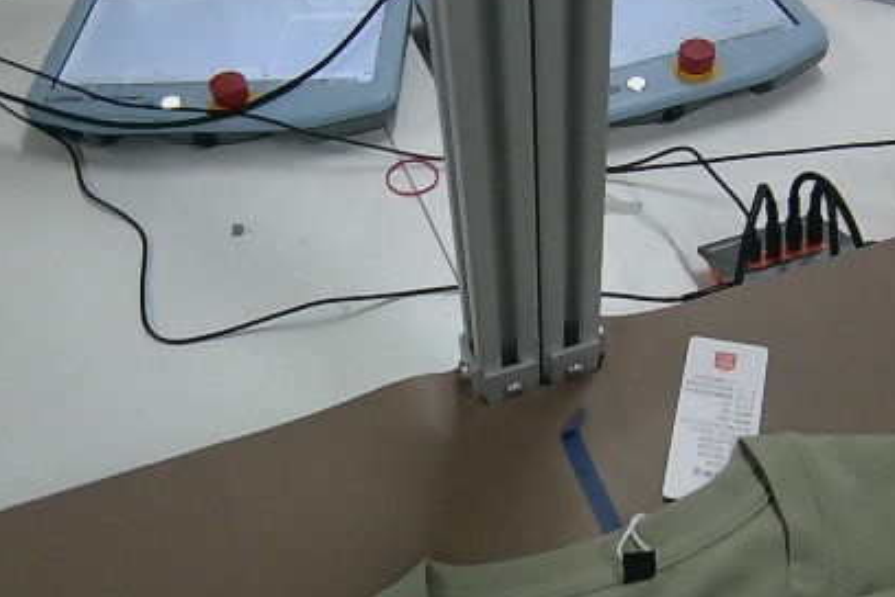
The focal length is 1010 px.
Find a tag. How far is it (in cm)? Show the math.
Pixel: (724, 374)
Edge pixels: (677, 415), (757, 429)
Size in the image = sqrt((757 - 677)^2 + (429 - 415)^2) = 81 px
Physical size: about 3.9 cm
Distance from the camera = focal length * physical size / size in the image = 1010 * 3.9 / 81 = 48.6 cm
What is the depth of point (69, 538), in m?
0.46
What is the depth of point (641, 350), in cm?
52.4
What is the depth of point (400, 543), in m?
0.46
